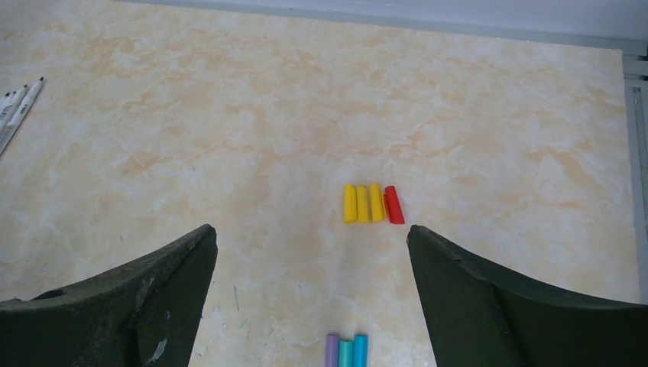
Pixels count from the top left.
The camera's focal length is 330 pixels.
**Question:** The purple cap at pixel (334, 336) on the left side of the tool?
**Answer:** Nope.

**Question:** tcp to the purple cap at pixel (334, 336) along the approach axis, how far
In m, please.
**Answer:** 0.01 m.

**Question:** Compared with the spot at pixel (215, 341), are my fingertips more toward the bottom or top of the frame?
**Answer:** Top.

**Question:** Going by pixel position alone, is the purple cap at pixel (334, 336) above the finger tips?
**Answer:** Nope.

